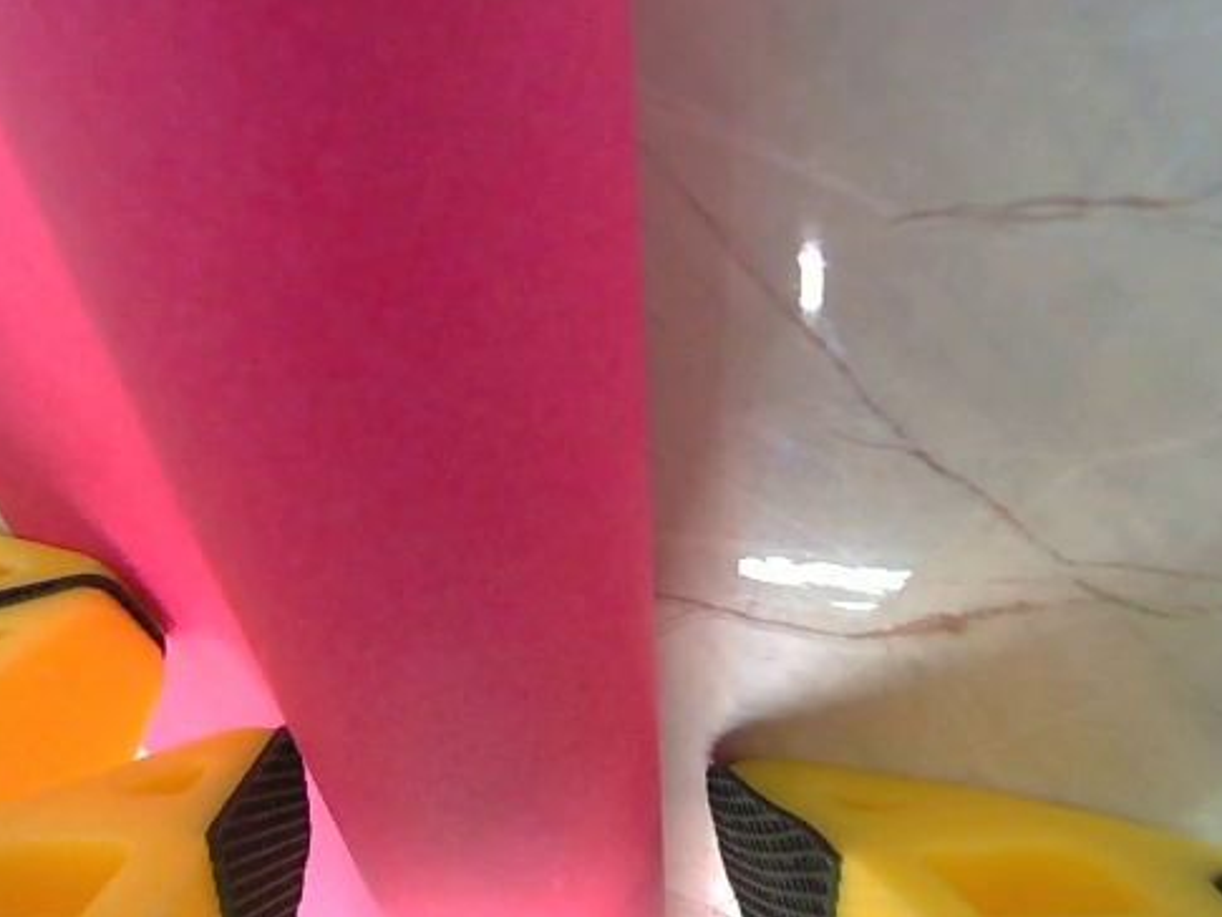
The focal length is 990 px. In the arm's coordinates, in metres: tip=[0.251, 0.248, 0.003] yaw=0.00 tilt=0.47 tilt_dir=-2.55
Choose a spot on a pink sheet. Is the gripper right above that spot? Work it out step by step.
Pink sheet: at (202, 114)
Going straight down, the gripper lands at: (528, 774)
Error right in the picture: about -0.013 m
Error up in the picture: about 0.067 m
Picture right, in the arm's axes = (cos(yaw), sin(yaw)) = (cos(0.00), sin(0.00)) = (1.000, 0.000)
Picture up, in the arm's axes = (-sin(yaw), cos(yaw)) = (0.000, 1.000)
Move = error right * picture right + error up * picture up = -0.013 * (1.000, 0.000) + 0.067 * (0.000, 1.000) = (-0.013, 0.067) m
Goal = tip + move = (0.251, 0.248) + (-0.013, 0.067) = (0.238, 0.315) m
Distance to move = sqrt((-0.013)^2 + 0.067^2) = 0.068 m
Lined up (within 0.02 m)? 0.068 >= 0.02, so no
